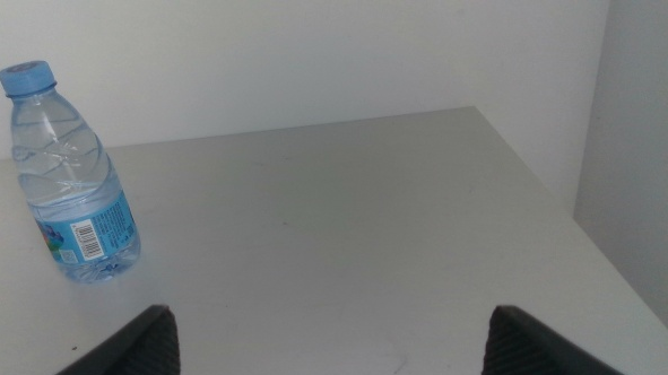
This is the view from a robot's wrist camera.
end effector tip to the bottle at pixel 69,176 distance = 0.297 m.
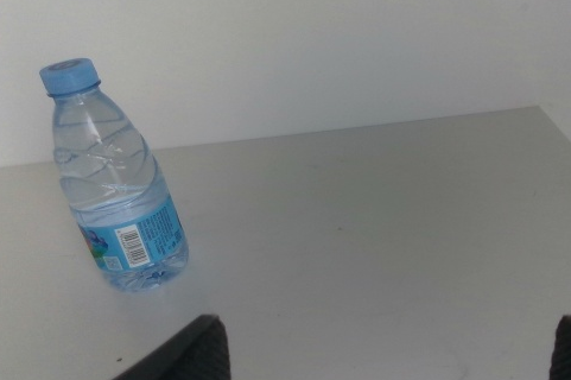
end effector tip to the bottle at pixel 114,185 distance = 0.299 m.
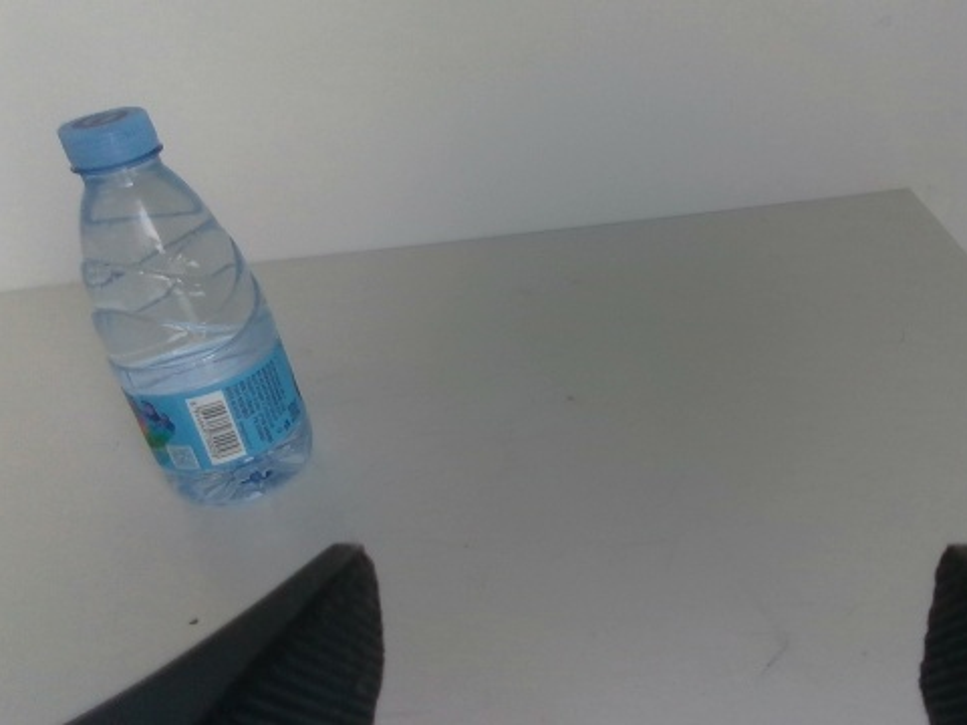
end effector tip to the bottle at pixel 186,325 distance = 0.297 m.
